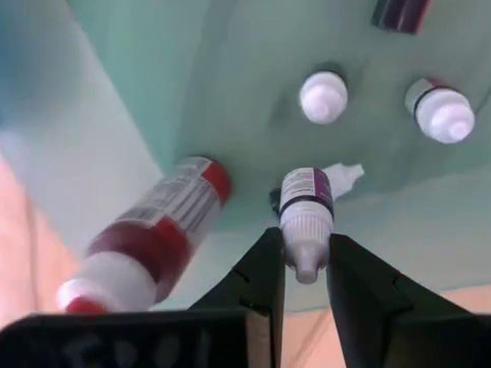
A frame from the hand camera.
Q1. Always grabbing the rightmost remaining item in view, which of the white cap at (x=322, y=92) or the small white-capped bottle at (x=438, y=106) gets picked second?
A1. The white cap

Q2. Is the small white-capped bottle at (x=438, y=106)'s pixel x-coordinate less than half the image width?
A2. No

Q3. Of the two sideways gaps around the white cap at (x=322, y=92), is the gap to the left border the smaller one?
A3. No

